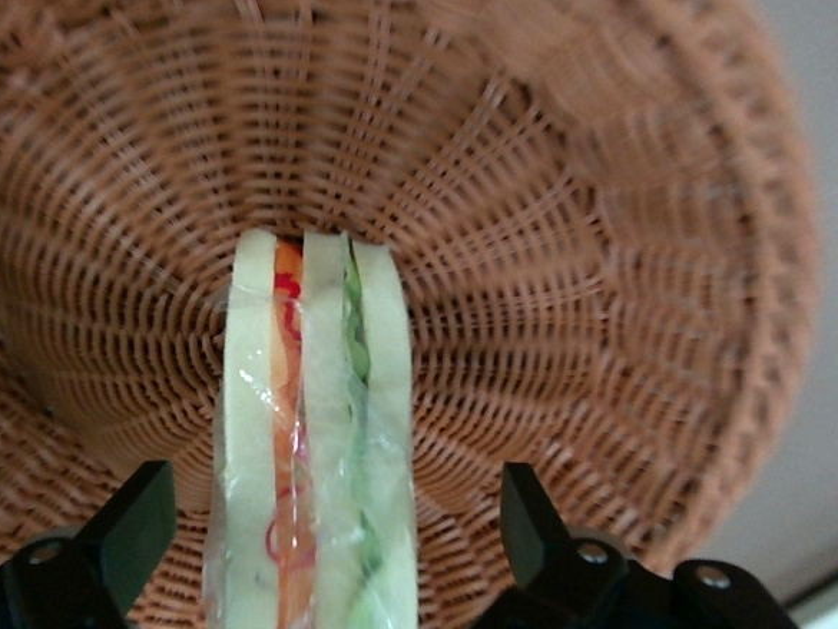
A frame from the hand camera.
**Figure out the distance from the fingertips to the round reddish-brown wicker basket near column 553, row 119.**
approx. 116 millimeters

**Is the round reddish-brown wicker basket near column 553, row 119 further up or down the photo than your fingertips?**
up

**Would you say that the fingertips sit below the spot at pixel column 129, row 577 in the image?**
no

